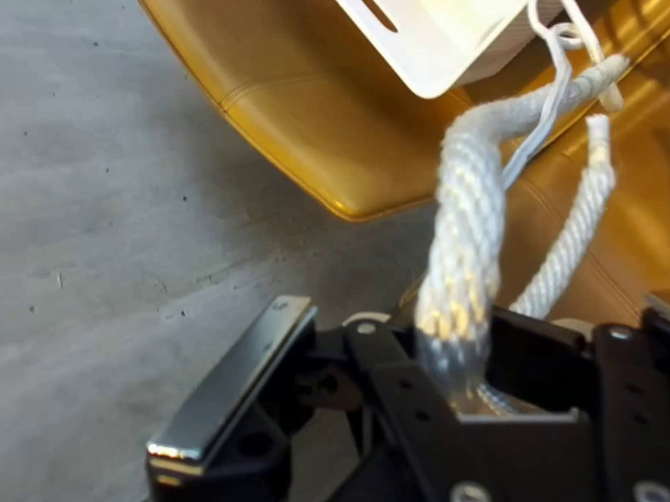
Tell me the distance from the viewpoint to the surface at (462, 75). Tell me briefly.
Answer:
I'd estimate 47.3 centimeters.
how far away is the surface at (590, 446) from the camera in this shot
Tell me briefly.
Answer:
Close to 8.6 centimeters.
Verify: the surface at (290, 320) has smaller depth from the camera than the surface at (234, 213). Return a boolean.
Answer:
True
Depth estimate for the surface at (452, 307), please. Tell me briefly.
Answer:
Looks like 13.6 centimeters.
Depth check: which is nearer the camera, the surface at (1, 401) or the surface at (121, 163)? Tell me briefly.
Answer:
The surface at (1, 401).
I'd like to know the distance between the surface at (1, 401) and the surface at (290, 320). Tell me briefly.
Answer:
About 38.7 centimeters apart.
How far is it from the surface at (462, 75) over to the surface at (234, 213)? Tell me briefly.
Answer:
I get 33.2 centimeters.
Straight-line distance, the surface at (121, 163) to the surface at (590, 446)? Tell me briefly.
Answer:
Around 59.8 centimeters.
